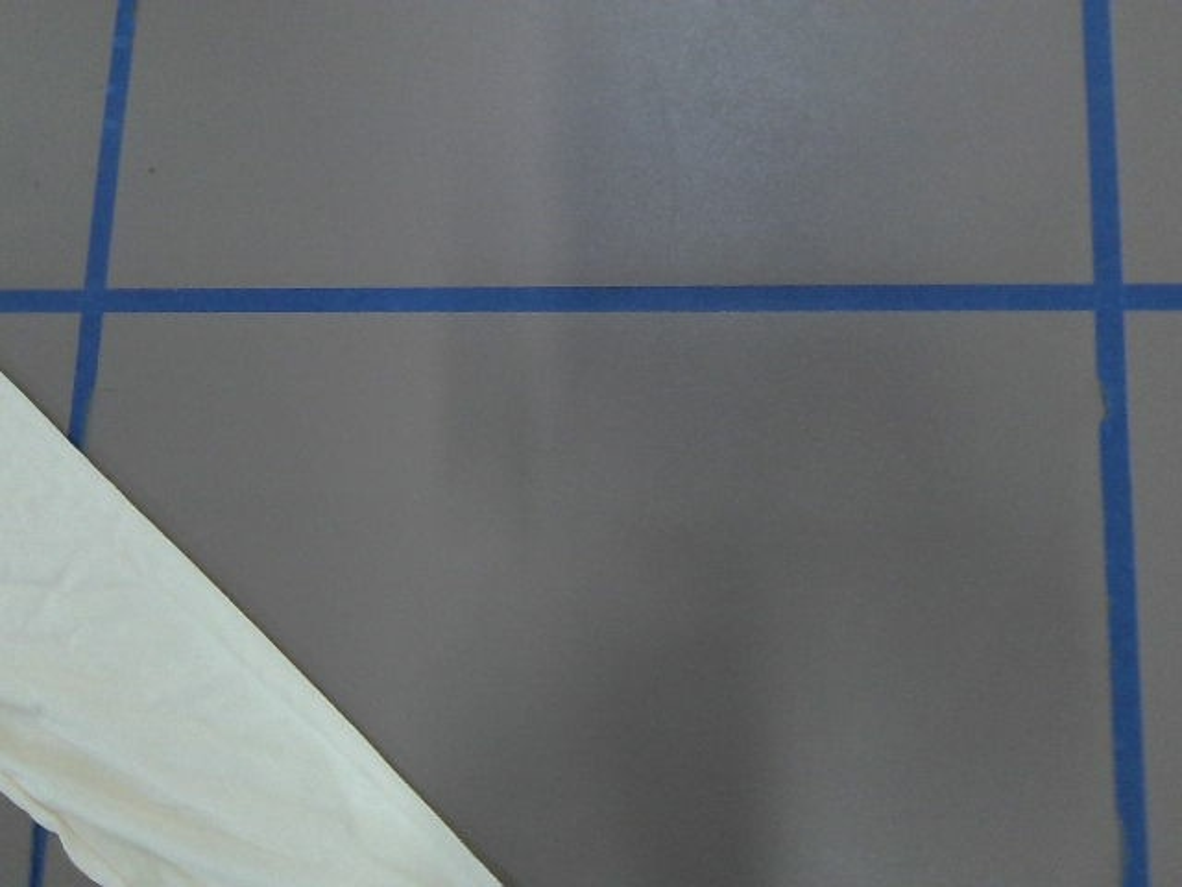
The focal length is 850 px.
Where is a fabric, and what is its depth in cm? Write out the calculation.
Position in the image: (181, 758)
Endpoints: (50, 827), (252, 624)
Apparent size = √((252 - 50)² + (827 - 624)²) = 286 px
Actual size ≈ 11.2 cm
Depth = focal length · actual size / apparent size = 850 · 11.2 / 286 = 33.3 cm
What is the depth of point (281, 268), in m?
0.351
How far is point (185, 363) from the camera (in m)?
0.351
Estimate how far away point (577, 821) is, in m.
0.311
